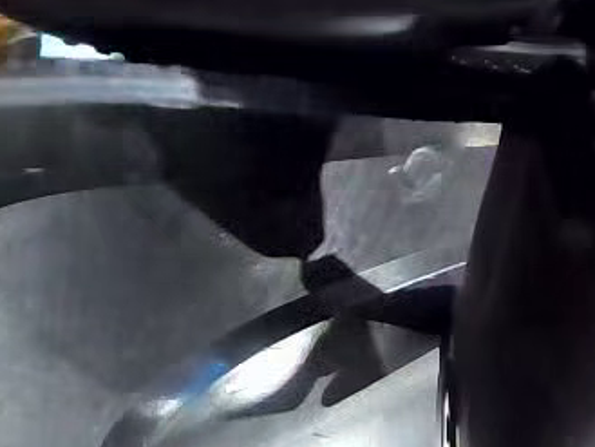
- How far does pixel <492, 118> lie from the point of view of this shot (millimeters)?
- ~68 mm.
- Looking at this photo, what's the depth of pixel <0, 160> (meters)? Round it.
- ~0.07 m.
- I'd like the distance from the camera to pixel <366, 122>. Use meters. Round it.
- ~0.08 m.
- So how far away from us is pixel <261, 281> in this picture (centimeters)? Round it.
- ~10 cm.
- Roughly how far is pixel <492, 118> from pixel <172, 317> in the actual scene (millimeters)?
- ~62 mm.
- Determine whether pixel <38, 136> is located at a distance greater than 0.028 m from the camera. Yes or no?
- Yes.
